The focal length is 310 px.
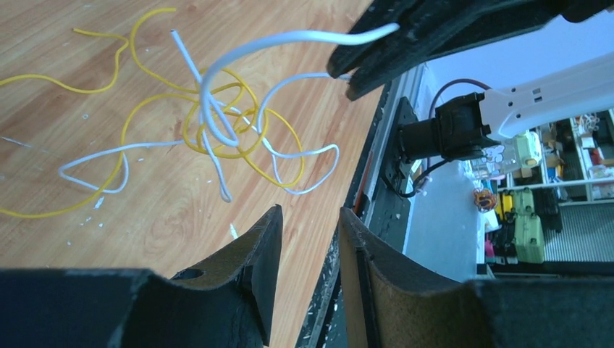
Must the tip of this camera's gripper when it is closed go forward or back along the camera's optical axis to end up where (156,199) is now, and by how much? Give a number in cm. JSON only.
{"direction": "forward", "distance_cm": 6.8}

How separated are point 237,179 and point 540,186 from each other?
4.900m

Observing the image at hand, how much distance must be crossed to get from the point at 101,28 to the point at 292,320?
0.281 meters

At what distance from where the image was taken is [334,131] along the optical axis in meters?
0.404

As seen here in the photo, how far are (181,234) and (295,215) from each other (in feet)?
0.408

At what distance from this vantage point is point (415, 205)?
21.66 inches

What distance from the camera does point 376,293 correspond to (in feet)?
0.212

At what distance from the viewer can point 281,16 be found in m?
0.356

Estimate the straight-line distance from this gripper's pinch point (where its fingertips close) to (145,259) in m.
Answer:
0.129

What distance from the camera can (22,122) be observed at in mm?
169

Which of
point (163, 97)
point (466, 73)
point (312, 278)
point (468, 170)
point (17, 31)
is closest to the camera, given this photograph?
point (17, 31)

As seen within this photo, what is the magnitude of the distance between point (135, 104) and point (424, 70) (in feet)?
2.183

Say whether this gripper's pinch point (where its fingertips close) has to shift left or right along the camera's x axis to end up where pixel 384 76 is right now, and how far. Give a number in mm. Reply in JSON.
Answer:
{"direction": "right", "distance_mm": 22}

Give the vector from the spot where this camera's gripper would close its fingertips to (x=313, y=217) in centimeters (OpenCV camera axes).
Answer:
(0.2, 2.7, 19.5)

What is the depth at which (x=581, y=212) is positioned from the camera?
385.3cm

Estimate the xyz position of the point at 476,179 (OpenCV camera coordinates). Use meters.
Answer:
(0.457, 0.007, 0.872)

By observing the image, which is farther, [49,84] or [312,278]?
[312,278]

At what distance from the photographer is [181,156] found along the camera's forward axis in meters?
0.237

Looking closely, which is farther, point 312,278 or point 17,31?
point 312,278

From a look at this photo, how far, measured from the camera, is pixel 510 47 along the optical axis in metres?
0.661

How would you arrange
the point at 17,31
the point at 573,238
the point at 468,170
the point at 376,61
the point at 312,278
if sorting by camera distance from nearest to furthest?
the point at 376,61 → the point at 17,31 → the point at 312,278 → the point at 468,170 → the point at 573,238

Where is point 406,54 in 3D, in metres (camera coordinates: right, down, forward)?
(0.025, -0.032, 0.082)

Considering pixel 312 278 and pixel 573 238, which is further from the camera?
pixel 573 238

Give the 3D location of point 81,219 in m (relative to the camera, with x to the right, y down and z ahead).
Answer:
(-0.136, 0.025, 0.182)

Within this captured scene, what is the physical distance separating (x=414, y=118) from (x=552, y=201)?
4.406 m

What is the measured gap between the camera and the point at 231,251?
90 millimetres

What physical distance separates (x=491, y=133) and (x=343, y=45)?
40.6 centimetres
